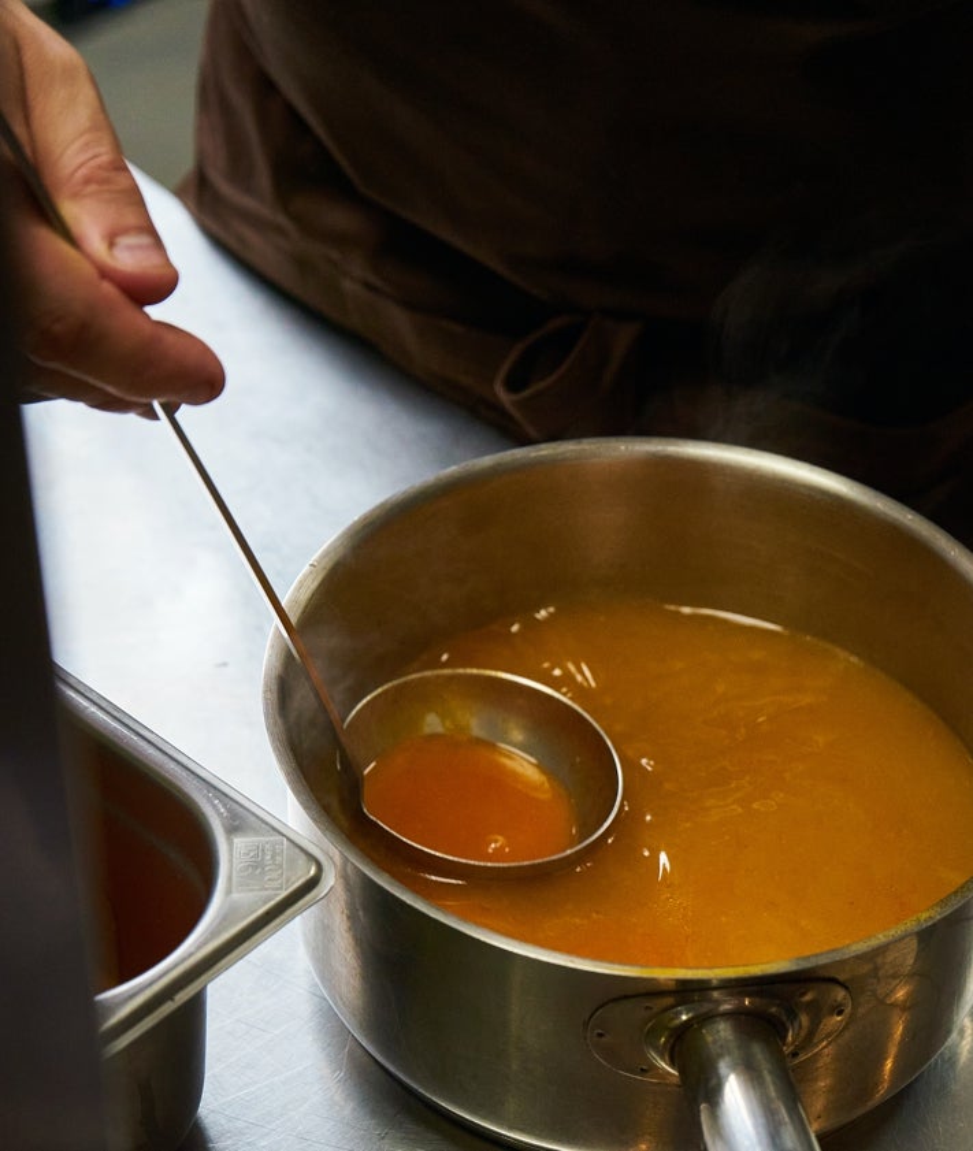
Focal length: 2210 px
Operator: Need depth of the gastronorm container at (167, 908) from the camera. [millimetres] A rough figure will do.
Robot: 657
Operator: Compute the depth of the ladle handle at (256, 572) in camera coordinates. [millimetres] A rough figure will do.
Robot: 715
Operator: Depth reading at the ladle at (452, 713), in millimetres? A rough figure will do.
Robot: 822
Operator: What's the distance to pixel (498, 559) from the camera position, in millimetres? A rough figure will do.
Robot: 858
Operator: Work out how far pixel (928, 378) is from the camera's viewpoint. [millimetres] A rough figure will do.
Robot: 900
